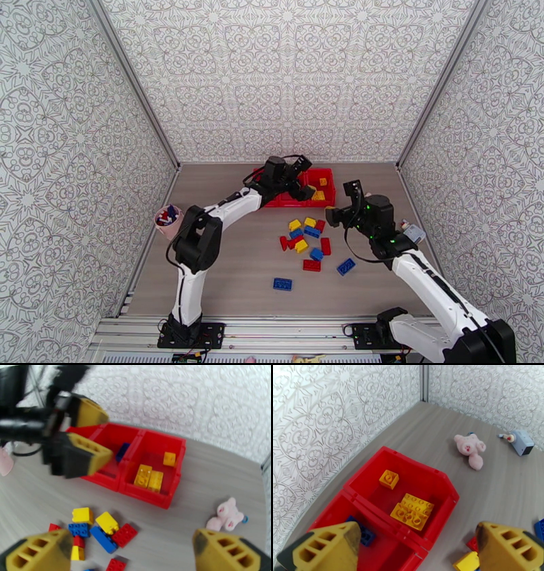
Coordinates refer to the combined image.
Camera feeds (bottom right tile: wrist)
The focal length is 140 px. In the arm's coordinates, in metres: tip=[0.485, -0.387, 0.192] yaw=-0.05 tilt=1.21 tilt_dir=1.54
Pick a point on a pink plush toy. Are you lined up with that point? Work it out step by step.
Pink plush toy: at (471, 448)
Spot straight below the gripper: (418, 550)
Error right in the image ≈ 0.133 m
Error up in the image ≈ 0.224 m
Image right, in the arm's axes = (cos(yaw), sin(yaw)) = (cos(-0.05), sin(-0.05)) = (0.999, -0.050)
Image up, in the arm's axes = (-sin(yaw), cos(yaw)) = (0.050, 0.999)
Move = error right · image right + error up · image up = 0.133 · (0.999, -0.050) + 0.224 · (0.050, 0.999) = (0.144, 0.217) m
Target = tip + move = (0.485, -0.387) + (0.144, 0.217) = (0.629, -0.170) m
Length of the move = √(0.144² + 0.217²) = 0.260 m
Lined up (within 0.02 m)? 0.260 ≥ 0.02, so no
